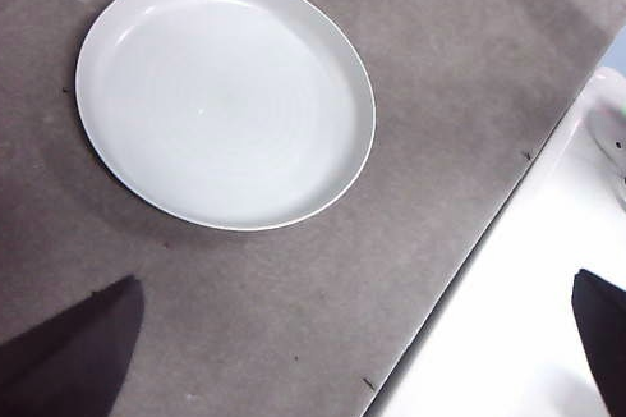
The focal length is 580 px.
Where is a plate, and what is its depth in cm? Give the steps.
Location: (225, 97)
Opposite edges: (79, 51), (371, 149)
Size in the image = √((371 − 79)² + (149 − 51)²) = 308 px
True size ≈ 18.8 cm
Depth = focal length × true size ÷ size in the image = 580 × 18.8 ÷ 308 = 35.4 cm
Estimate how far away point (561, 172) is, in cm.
47.3
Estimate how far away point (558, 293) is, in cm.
42.1
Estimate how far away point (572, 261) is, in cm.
43.8
